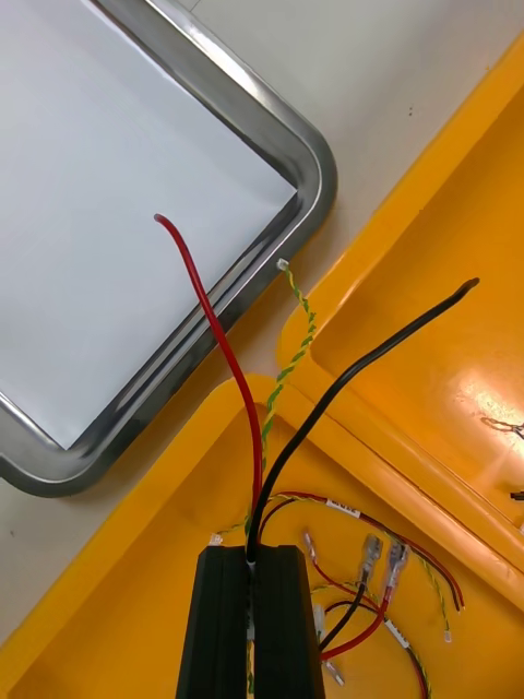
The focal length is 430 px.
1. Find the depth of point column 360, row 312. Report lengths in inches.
10.6 inches.
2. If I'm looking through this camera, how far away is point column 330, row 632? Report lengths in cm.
27.9 centimeters.
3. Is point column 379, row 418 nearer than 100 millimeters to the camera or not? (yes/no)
No.
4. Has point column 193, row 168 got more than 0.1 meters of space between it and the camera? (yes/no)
Yes.
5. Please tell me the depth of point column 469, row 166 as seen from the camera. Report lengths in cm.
26.6 centimeters.
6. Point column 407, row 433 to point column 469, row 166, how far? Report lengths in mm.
171 millimeters.
